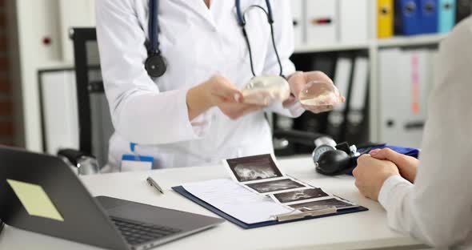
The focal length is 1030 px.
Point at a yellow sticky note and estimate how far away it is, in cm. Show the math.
Position in the image: (35, 199)
Opposite edges: (6, 179), (63, 220)
Span in pixels = √((63 − 6)² + (220 − 179)²) = 70 px
True span ≈ 8.9 cm
Depth = focal length × true span ÷ span in pixels = 1030 × 8.9 ÷ 70 = 131.0 cm
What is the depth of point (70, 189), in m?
1.247
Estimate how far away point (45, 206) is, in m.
1.310
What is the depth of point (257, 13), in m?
1.837
